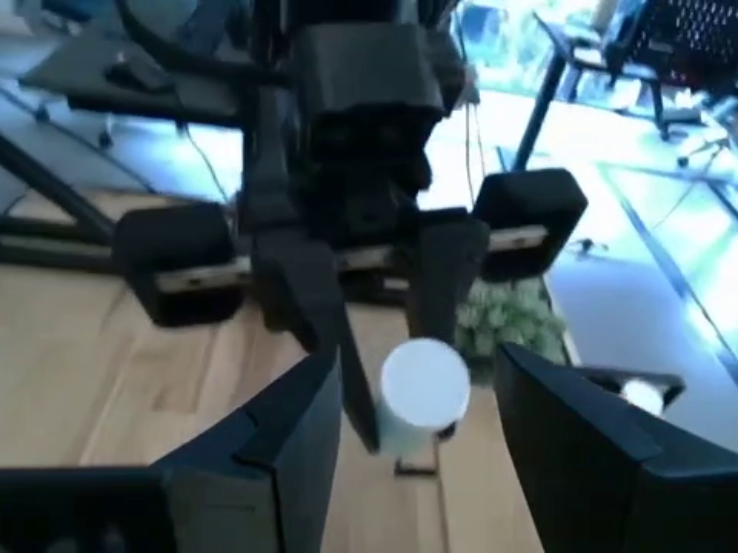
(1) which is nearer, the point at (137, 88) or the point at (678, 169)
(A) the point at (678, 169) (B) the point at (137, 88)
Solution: (B)
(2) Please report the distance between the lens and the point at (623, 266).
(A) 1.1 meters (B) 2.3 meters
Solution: (B)
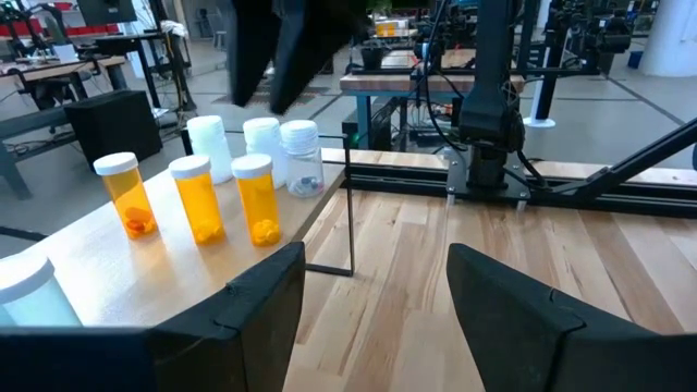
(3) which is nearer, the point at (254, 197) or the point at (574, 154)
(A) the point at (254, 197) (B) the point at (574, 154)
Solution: (A)
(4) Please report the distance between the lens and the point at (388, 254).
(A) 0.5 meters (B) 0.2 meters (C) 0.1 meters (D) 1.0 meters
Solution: (A)
